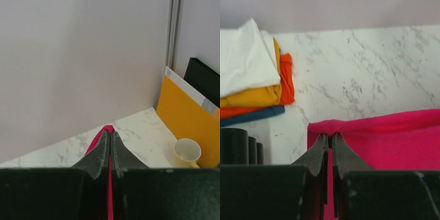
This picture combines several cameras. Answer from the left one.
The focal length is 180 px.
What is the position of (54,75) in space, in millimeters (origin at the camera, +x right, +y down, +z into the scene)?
(-174, -107, 562)

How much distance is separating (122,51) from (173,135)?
1.249 ft

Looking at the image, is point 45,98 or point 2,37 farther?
point 45,98

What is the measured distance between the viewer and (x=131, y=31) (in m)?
0.55

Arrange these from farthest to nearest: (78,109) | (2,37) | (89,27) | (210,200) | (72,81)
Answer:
(78,109), (72,81), (89,27), (2,37), (210,200)

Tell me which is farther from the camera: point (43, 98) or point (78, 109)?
point (78, 109)

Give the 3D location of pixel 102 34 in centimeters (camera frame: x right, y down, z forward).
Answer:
(-2.3, -22.2, 52.6)

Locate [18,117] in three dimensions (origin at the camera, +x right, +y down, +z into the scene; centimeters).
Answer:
(-31.5, 2.8, 62.2)

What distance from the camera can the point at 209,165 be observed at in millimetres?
570

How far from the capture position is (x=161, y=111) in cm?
74.5

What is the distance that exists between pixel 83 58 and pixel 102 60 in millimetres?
61

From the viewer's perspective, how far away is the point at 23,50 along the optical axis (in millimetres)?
483

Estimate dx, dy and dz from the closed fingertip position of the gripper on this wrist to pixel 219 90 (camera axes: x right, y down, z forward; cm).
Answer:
(29.7, -7.4, 33.0)

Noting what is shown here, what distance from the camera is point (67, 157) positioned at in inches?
27.96

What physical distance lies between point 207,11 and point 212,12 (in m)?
0.02

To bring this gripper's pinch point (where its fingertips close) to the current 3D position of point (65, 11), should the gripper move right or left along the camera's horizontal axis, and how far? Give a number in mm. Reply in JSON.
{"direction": "left", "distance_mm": 114}

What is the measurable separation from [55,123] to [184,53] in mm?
529

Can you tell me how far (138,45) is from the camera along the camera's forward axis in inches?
23.20

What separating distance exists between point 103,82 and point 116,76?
5.0cm

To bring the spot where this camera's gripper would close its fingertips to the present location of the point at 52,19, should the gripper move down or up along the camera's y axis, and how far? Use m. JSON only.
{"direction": "up", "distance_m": 0.254}

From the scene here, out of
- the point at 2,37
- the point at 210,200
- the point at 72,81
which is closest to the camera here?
the point at 210,200

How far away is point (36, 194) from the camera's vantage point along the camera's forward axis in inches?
1.23

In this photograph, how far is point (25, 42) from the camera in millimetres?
472

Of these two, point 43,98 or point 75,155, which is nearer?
point 43,98

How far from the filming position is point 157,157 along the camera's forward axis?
2.140 ft

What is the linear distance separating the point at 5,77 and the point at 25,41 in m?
0.13

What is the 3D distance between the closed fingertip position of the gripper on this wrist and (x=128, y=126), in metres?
0.63
